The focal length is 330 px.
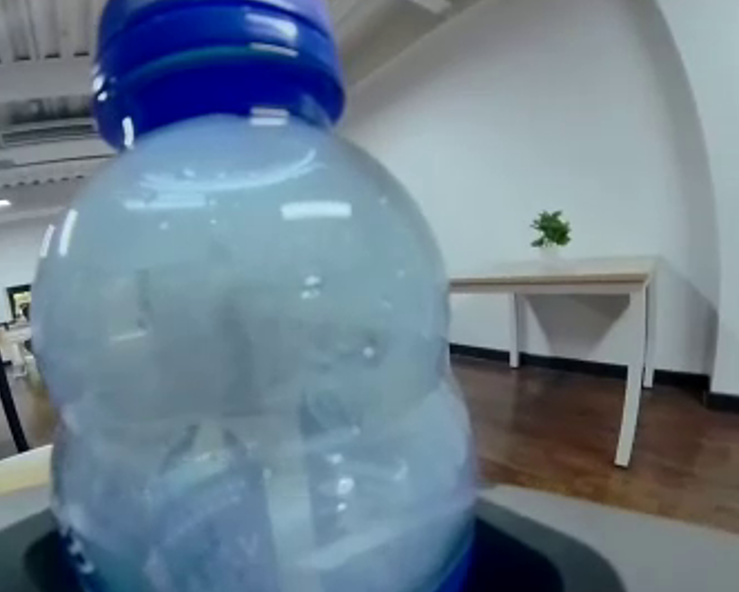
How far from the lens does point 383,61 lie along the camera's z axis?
2.712 metres

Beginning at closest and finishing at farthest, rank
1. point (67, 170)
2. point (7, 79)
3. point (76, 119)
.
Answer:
point (7, 79) → point (76, 119) → point (67, 170)

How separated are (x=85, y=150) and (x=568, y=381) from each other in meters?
4.915

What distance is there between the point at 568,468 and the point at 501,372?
111.0 cm

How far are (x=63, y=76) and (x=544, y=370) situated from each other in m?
4.312

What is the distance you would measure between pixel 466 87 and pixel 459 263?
4.336 ft

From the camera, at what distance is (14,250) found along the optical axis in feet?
10.587

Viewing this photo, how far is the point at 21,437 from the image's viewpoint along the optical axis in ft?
4.170

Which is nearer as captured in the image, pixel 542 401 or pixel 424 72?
pixel 542 401

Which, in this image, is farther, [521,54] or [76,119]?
[76,119]

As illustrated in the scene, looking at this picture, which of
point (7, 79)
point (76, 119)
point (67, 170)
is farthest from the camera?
point (67, 170)

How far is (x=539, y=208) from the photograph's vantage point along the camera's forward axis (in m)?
2.196

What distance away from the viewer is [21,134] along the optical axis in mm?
2014

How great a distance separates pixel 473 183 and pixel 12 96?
3.668 meters

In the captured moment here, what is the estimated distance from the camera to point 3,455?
1.216 metres

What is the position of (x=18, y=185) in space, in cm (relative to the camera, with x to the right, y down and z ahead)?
(-489.8, -174.1, 309.2)

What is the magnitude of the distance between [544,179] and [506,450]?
1653 millimetres

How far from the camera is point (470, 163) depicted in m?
2.478

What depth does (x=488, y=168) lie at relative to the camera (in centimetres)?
239.1

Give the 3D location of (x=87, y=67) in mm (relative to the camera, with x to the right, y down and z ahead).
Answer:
(-2165, -1970, 1852)

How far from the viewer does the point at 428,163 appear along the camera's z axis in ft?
9.007

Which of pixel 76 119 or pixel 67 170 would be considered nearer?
pixel 76 119

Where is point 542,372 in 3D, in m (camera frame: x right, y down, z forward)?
(1.204, 0.508, 2.282)
